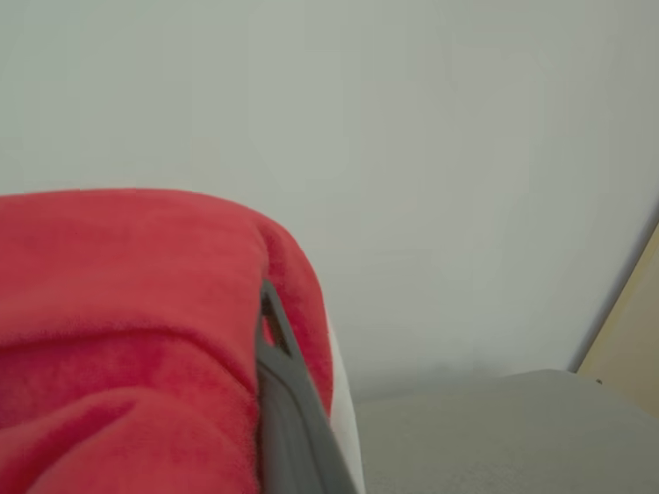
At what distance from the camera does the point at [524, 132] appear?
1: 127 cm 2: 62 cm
2
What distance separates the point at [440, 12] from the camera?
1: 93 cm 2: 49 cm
2
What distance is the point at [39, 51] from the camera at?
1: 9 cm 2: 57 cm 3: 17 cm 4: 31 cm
4
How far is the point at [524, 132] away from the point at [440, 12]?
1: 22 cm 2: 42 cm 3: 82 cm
1
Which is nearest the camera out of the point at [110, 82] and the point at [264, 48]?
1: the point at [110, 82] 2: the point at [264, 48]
1
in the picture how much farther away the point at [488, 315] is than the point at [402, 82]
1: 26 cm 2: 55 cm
1
